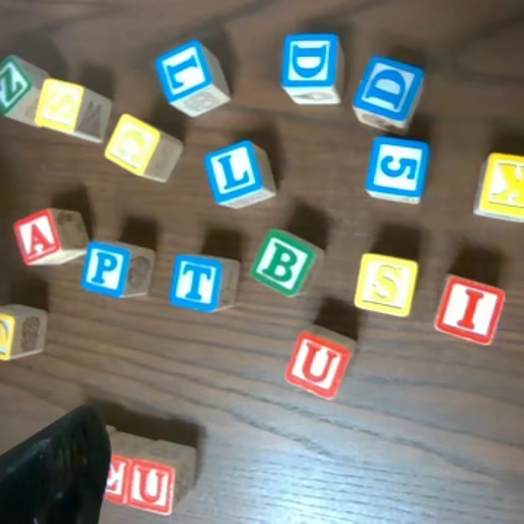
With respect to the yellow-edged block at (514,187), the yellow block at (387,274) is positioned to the left in the frame.
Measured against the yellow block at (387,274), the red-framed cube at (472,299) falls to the right in the image.
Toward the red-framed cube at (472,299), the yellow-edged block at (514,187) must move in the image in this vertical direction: down.
